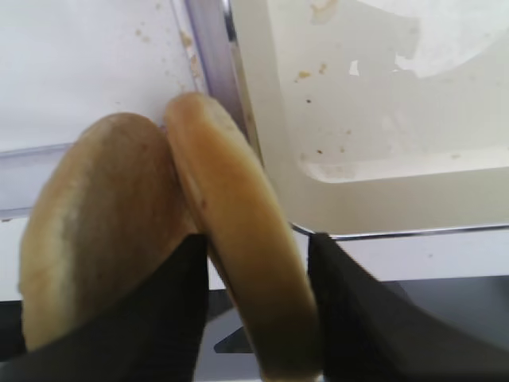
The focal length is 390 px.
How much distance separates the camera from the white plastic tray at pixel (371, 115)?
~0.150 m
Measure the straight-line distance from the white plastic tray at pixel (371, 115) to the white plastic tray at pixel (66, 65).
~0.118 m
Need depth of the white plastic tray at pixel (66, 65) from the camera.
~0.149 m
